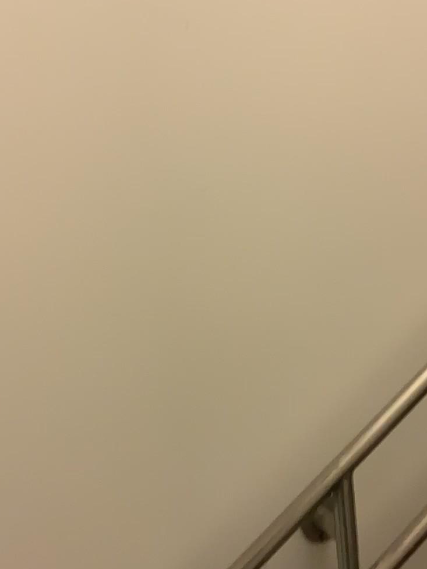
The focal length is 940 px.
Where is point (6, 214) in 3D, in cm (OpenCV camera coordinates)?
(-28, -9, 127)

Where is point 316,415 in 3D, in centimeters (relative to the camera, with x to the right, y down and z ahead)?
(16, 21, 147)

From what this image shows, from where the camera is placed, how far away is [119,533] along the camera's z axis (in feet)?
4.48

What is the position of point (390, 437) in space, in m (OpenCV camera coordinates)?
(0.29, 0.25, 1.52)

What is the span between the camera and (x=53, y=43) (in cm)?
128

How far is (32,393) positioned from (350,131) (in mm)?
629

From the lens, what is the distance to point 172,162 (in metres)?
1.36

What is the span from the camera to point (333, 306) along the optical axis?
4.83 ft

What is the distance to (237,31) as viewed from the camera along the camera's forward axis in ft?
4.53

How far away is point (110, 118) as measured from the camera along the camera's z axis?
4.32 ft

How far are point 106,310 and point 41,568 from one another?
373 millimetres

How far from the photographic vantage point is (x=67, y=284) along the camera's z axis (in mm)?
1309

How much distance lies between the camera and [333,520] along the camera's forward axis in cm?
143

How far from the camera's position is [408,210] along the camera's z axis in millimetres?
1513
